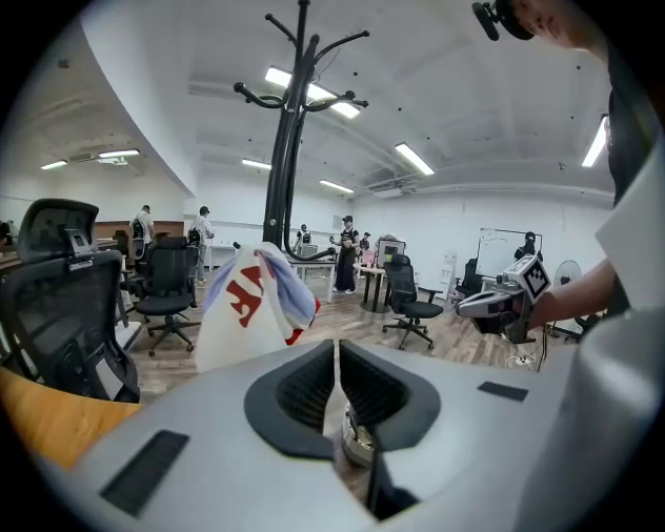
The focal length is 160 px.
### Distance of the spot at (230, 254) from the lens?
445.2cm

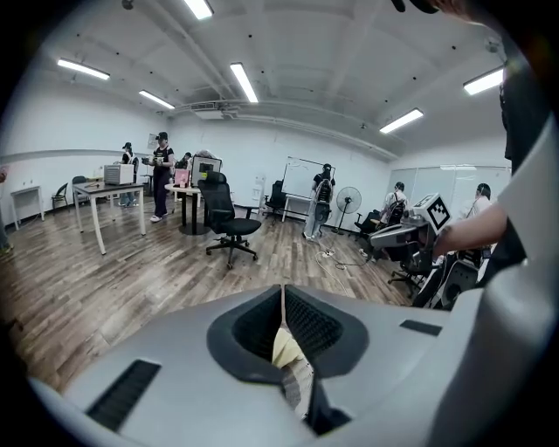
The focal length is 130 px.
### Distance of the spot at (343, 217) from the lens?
394.1cm

